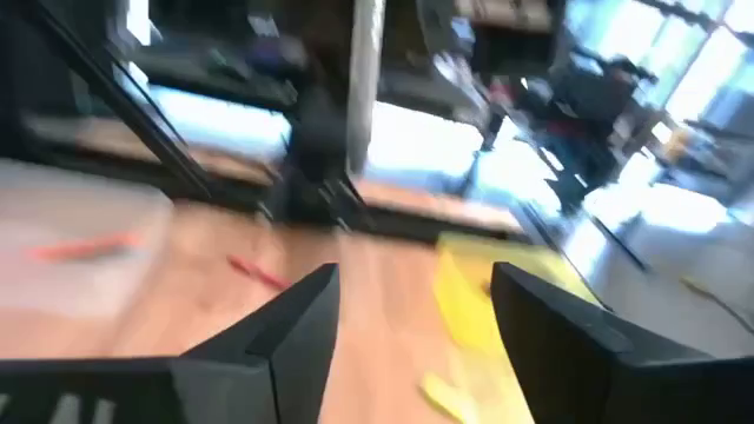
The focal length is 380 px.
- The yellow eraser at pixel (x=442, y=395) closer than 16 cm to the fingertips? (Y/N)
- N
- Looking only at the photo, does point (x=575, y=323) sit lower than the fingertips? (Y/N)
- Y
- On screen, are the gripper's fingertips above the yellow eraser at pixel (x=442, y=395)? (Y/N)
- Y
